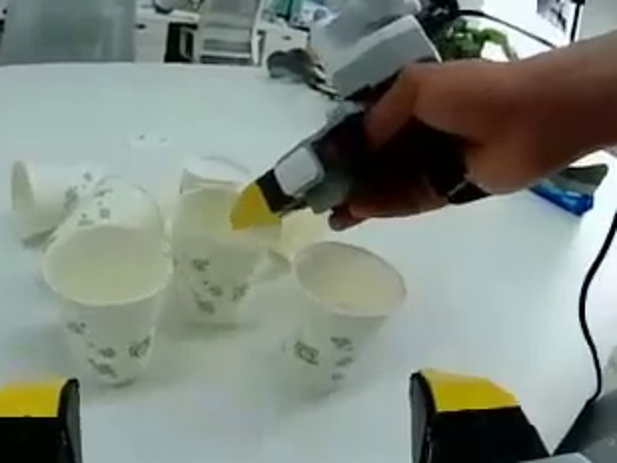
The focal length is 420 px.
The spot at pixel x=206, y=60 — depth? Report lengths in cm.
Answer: 273.6 centimetres
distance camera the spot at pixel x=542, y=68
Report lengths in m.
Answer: 0.179 metres
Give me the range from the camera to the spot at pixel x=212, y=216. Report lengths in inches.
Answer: 11.9 inches
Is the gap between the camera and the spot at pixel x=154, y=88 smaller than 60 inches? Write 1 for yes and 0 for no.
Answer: 1
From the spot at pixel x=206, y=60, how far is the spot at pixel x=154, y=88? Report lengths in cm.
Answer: 213.0 centimetres
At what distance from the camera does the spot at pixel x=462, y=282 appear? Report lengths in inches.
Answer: 17.3 inches
